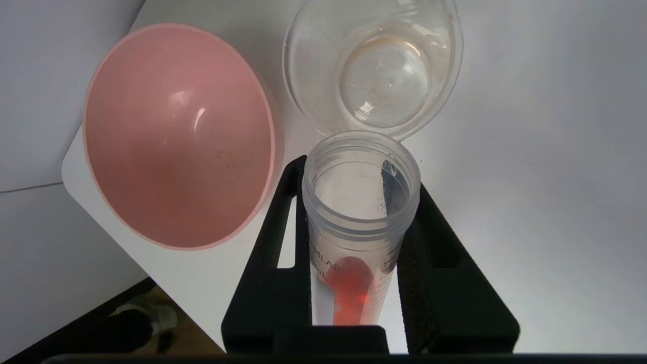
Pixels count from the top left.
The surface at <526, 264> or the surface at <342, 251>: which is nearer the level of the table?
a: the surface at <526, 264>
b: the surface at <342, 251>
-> a
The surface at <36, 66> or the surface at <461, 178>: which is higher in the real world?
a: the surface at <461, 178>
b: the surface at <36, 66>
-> b
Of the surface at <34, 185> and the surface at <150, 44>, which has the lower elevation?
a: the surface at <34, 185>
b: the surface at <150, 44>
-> a
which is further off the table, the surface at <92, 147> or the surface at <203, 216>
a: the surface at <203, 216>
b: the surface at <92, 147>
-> b
